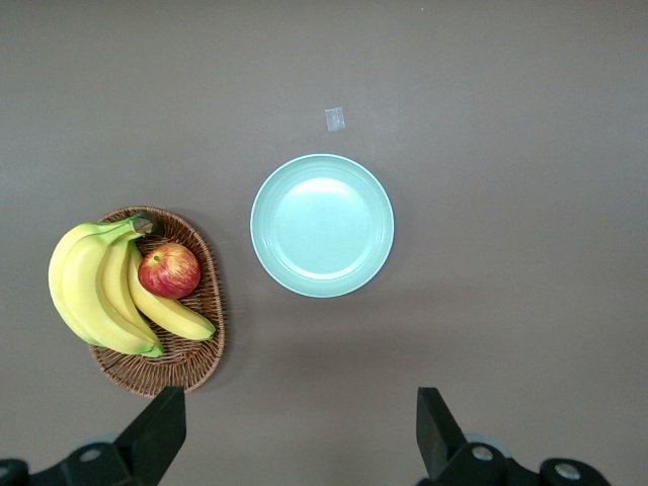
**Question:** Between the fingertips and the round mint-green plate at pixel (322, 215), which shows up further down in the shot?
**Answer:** the fingertips

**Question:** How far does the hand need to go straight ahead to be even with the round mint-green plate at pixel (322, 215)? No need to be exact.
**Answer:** roughly 40 cm

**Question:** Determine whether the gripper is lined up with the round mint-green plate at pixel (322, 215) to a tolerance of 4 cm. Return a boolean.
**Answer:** false

